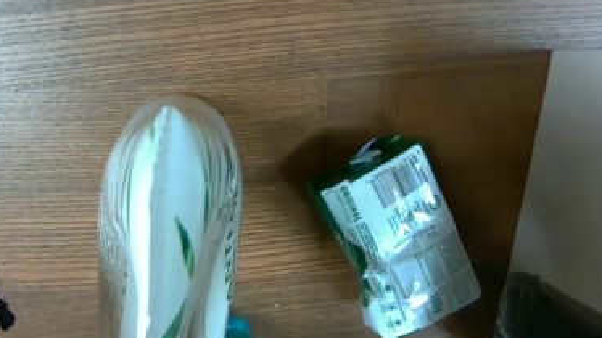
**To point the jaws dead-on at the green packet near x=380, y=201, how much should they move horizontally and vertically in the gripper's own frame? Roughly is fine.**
right 6cm and down 7cm

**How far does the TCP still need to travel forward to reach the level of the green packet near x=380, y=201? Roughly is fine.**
13cm

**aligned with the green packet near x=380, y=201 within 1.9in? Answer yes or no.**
no

